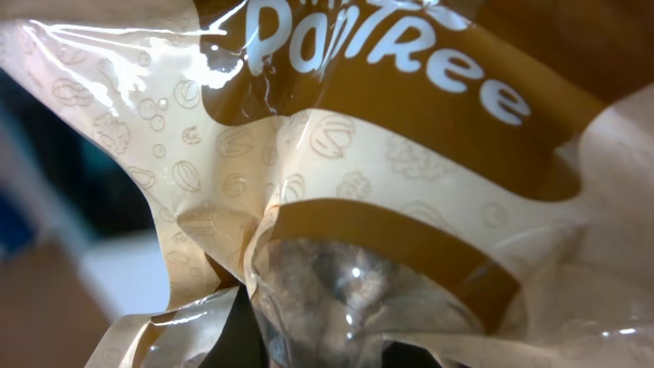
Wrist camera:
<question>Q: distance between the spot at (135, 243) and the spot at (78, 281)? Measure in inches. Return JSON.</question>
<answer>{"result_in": 13}</answer>
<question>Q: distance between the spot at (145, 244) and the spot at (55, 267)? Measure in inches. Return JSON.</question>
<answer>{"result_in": 15}</answer>
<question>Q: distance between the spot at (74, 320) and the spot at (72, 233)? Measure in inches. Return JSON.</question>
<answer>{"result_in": 10}</answer>
